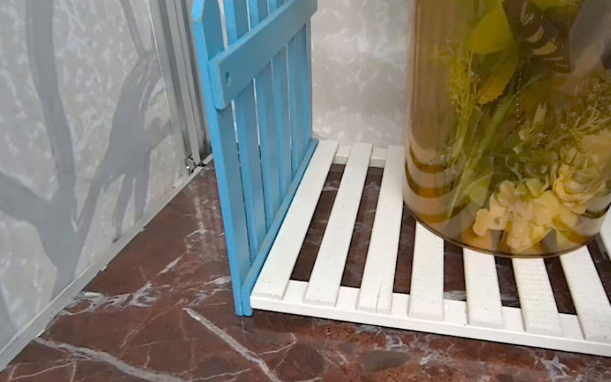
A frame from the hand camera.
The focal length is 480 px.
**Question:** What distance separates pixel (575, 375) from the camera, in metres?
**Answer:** 0.244 m.

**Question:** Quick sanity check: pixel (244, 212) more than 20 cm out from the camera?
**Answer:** Yep.

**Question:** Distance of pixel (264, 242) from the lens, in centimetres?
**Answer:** 32.1 cm.

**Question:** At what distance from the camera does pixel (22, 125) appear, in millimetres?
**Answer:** 353 mm.

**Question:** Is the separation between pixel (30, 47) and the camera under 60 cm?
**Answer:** Yep.

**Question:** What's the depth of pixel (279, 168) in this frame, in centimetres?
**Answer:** 34.9 cm.

